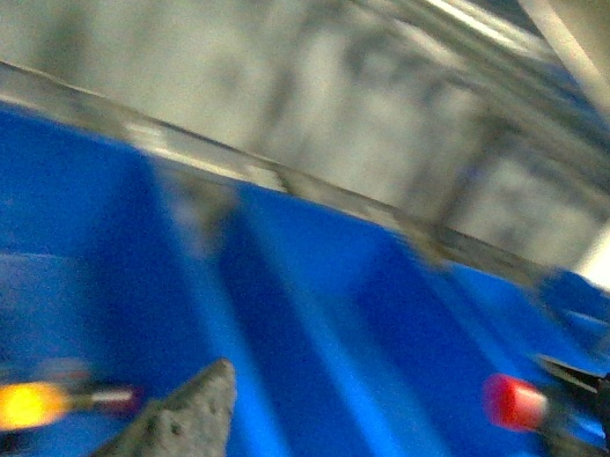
<question>How far is the yellow button at (29, 404) from me, looking through this camera?</question>
<answer>348 millimetres</answer>
<question>does the gripper need to shift left to line up with the yellow button at (29, 404)
(Y/N)</question>
<answer>Y</answer>
